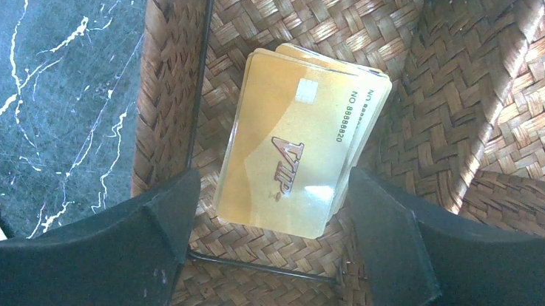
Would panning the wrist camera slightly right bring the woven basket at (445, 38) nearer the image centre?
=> Yes
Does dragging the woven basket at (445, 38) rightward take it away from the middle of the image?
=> Yes
